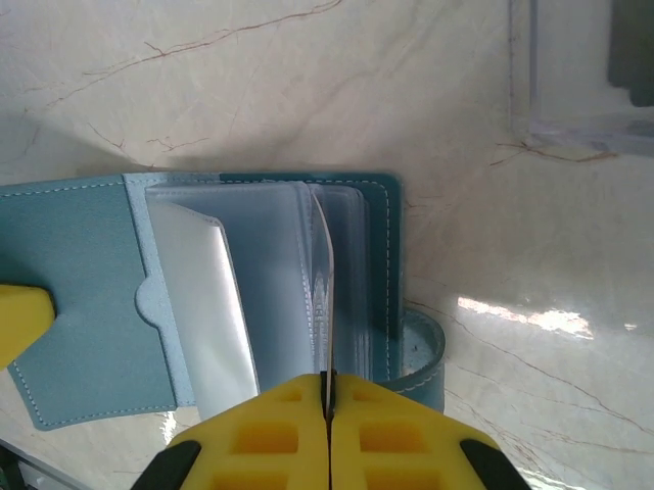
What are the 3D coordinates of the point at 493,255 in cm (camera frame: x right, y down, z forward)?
(4.5, 0.2, 10.6)

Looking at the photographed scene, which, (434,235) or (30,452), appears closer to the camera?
(434,235)

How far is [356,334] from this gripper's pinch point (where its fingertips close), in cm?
3.2

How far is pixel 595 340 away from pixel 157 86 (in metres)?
0.149

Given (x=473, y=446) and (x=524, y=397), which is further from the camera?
(x=524, y=397)

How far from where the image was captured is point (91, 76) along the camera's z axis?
0.457 ft

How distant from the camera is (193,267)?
11.5 centimetres

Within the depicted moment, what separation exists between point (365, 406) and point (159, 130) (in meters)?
0.112

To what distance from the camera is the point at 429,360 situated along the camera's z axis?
121mm

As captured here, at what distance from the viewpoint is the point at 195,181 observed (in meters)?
0.132

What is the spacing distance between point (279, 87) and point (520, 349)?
0.331 feet

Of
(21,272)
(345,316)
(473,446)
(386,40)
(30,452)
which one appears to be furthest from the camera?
(30,452)

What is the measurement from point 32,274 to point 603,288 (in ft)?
0.597

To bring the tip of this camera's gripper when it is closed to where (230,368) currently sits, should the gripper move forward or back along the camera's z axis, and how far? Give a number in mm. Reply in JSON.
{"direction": "forward", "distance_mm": 26}

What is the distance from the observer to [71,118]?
151 millimetres

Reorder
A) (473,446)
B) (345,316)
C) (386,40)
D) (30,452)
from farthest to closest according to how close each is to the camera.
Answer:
(30,452), (345,316), (386,40), (473,446)

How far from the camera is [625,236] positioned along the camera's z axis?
0.093 m

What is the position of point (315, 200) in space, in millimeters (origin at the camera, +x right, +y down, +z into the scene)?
(-2, -13, 110)

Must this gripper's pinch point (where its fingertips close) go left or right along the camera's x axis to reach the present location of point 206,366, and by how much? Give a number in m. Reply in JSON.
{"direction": "left", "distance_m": 0.039}

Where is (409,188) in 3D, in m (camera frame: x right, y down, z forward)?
(0.024, -0.016, 0.109)

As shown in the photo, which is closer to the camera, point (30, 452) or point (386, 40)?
point (386, 40)

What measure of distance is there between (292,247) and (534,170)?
0.214 feet

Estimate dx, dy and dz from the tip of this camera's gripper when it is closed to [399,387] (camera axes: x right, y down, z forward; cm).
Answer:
(1.8, 0.1, 0.8)

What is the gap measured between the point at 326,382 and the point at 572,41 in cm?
8.9

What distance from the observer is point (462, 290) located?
11.3cm

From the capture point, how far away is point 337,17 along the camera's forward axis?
10.1 cm

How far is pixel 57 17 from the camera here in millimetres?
136
